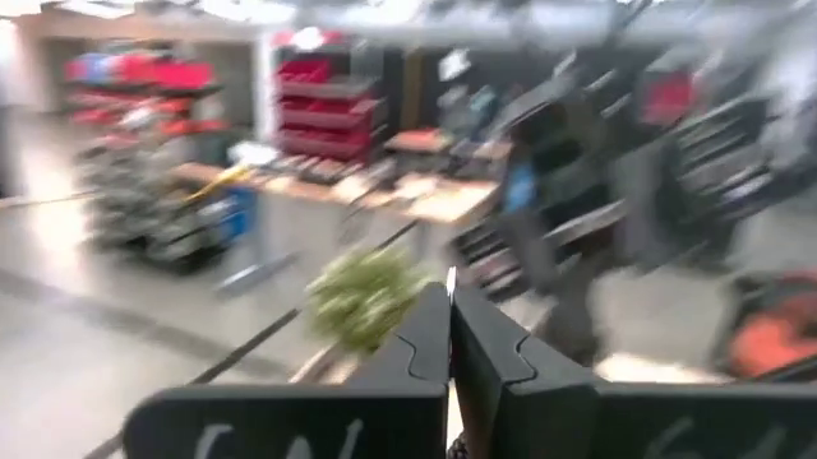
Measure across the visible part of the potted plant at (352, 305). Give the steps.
True size ≈ 16.6 cm
Endpoints: (326, 336), (400, 251)
Apparent size = √((400 - 326)² + (336 - 251)²) = 113 px
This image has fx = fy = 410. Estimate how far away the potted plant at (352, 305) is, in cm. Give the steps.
Distance from the camera = focal length × true size / apparent size = 410 × 16.6 / 113 = 60.2 cm
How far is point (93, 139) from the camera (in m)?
2.782
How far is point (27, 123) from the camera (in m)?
4.423
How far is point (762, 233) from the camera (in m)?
3.731
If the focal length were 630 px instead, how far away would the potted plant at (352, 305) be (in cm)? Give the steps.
Distance from the camera = focal length × true size / apparent size = 630 × 16.6 / 113 = 92.5 cm
